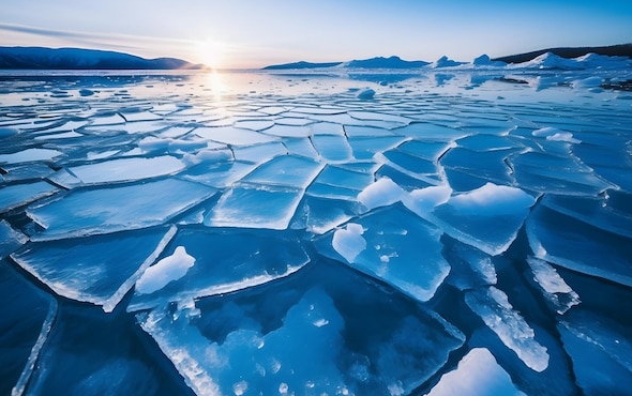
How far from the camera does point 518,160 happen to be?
8.60 feet

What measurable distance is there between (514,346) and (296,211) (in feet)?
3.84

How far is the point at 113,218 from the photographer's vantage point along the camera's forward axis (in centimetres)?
171

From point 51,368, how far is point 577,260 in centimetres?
198

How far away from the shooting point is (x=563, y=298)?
1.12m

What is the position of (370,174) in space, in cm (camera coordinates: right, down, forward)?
(42, -18, 233)

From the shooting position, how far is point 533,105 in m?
5.97

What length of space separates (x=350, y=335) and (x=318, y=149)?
7.38 ft

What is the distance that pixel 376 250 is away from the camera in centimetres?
141

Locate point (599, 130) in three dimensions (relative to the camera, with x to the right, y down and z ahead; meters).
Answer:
(3.48, -0.84, 3.70)

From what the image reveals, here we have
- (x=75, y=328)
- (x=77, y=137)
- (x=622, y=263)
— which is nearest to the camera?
(x=75, y=328)

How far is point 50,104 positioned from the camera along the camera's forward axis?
6727 mm

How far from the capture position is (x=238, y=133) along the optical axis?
12.6 ft

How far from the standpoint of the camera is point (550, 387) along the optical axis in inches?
32.6

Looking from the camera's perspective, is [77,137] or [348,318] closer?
[348,318]

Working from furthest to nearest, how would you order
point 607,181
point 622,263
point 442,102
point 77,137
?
point 442,102, point 77,137, point 607,181, point 622,263

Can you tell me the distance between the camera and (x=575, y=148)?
9.72 ft

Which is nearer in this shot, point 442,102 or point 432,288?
point 432,288

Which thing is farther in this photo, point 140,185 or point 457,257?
point 140,185

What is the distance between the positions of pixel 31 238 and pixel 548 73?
26806mm

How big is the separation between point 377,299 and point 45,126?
5.21 metres

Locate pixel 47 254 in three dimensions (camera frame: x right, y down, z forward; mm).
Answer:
(-1226, 256, 1390)

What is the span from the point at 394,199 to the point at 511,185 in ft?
2.89
